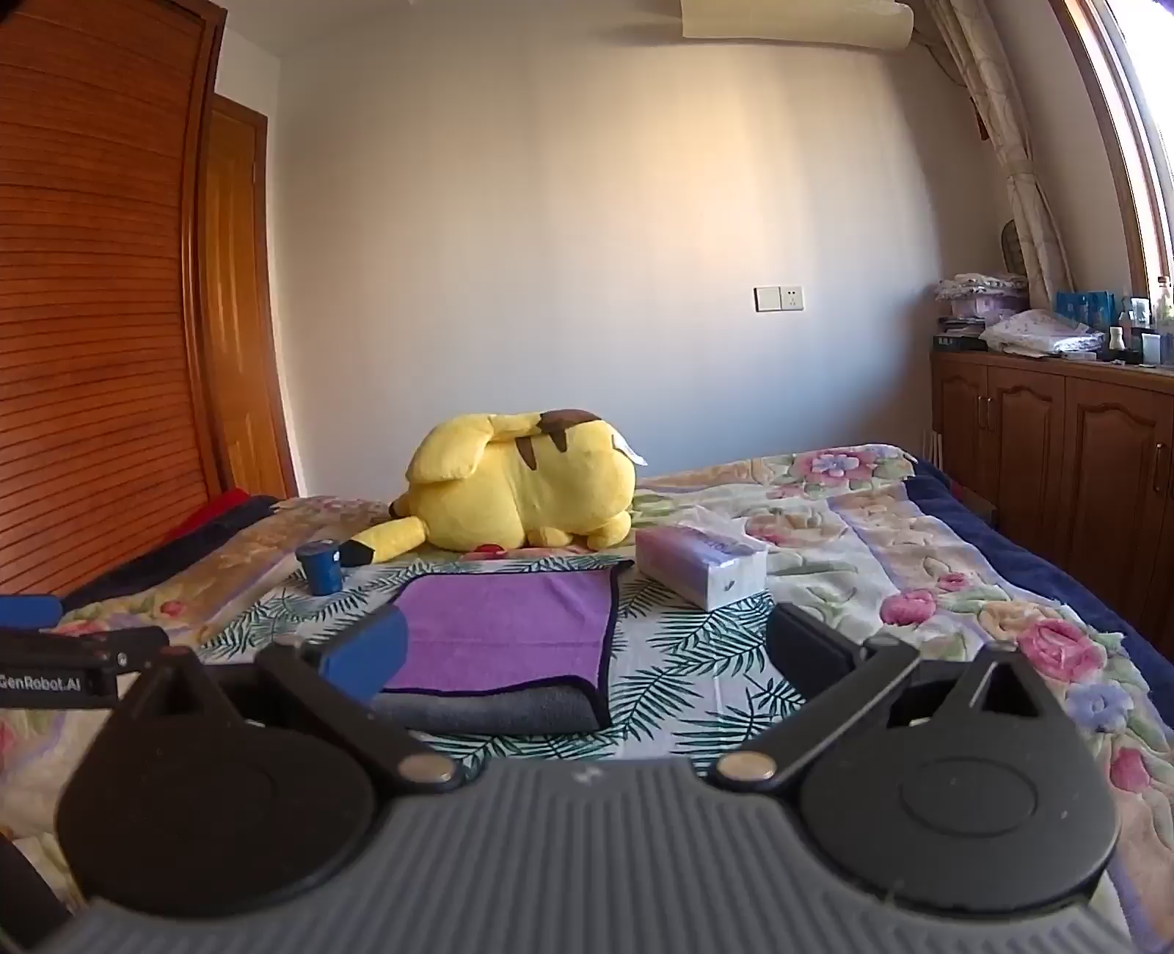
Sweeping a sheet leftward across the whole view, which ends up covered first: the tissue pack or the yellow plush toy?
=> the tissue pack
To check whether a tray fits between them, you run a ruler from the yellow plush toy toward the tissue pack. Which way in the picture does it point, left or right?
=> right
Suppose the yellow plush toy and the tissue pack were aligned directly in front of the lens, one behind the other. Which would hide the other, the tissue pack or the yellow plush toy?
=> the tissue pack
